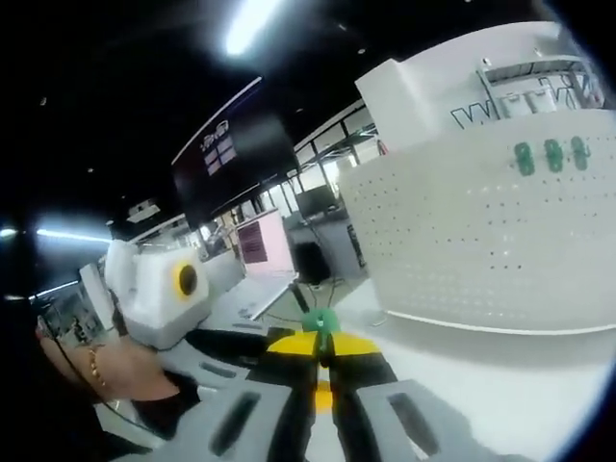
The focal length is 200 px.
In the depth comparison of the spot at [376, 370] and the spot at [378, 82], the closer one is the spot at [376, 370].
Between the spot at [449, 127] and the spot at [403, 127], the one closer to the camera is the spot at [449, 127].
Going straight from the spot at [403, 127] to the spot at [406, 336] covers 2.6 m.
